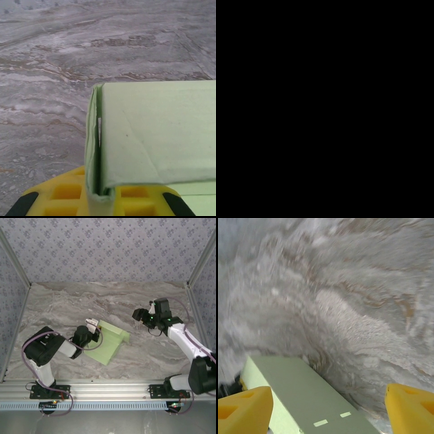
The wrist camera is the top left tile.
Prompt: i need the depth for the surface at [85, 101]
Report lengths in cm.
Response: Around 20.0 cm.

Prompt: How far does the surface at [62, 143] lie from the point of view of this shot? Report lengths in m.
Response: Around 0.159 m.

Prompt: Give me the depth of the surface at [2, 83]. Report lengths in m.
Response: Around 0.207 m.

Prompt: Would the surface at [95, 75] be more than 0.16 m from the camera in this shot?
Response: Yes.

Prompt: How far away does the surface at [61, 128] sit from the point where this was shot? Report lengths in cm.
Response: Around 17.0 cm.

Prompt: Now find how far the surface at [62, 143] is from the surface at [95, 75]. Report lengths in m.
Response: Around 0.108 m.

